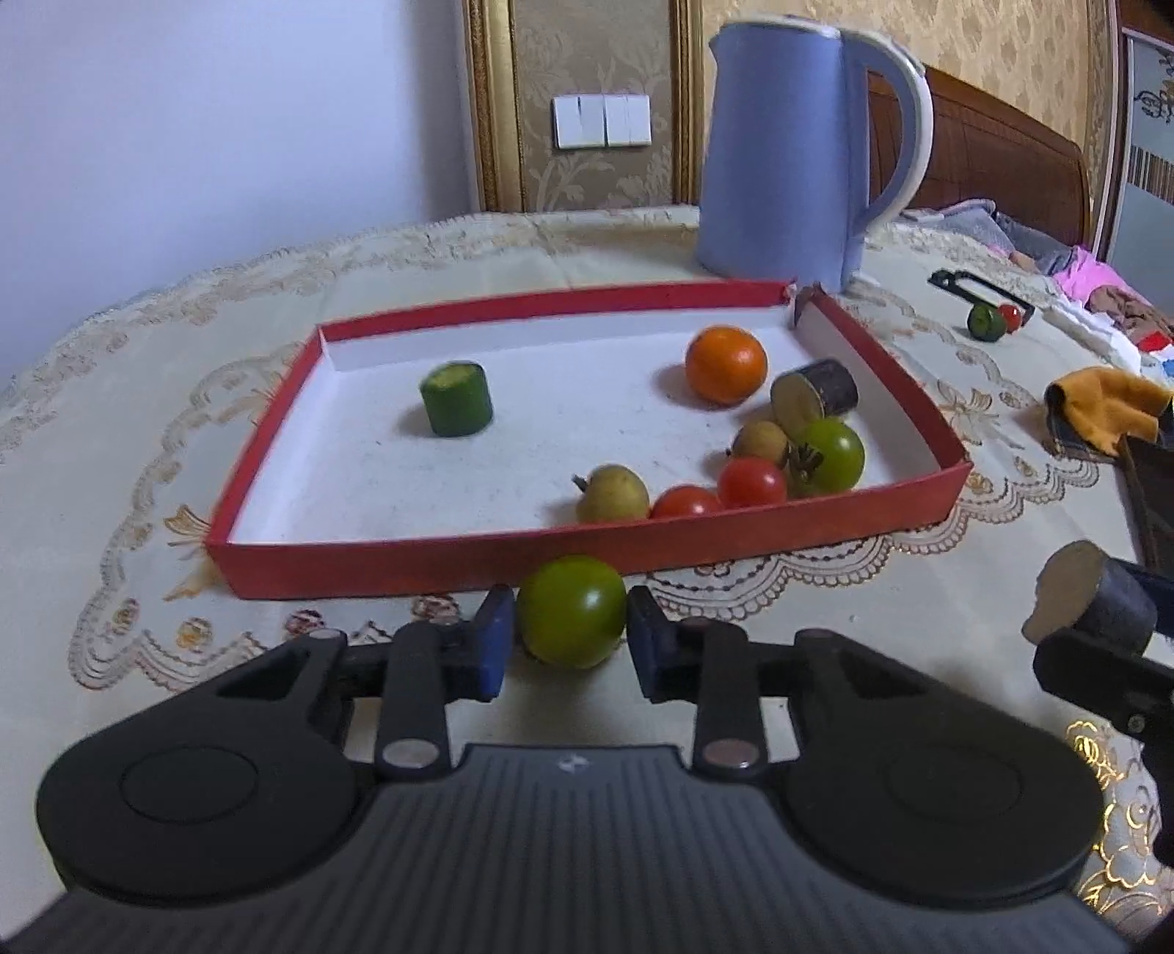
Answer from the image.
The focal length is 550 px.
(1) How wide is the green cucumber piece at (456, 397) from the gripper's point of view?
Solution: 1.2 inches
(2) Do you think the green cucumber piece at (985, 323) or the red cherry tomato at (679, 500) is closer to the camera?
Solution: The red cherry tomato
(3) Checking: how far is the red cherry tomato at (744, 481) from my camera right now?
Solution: 8.2 inches
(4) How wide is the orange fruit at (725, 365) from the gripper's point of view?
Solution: 1.6 inches
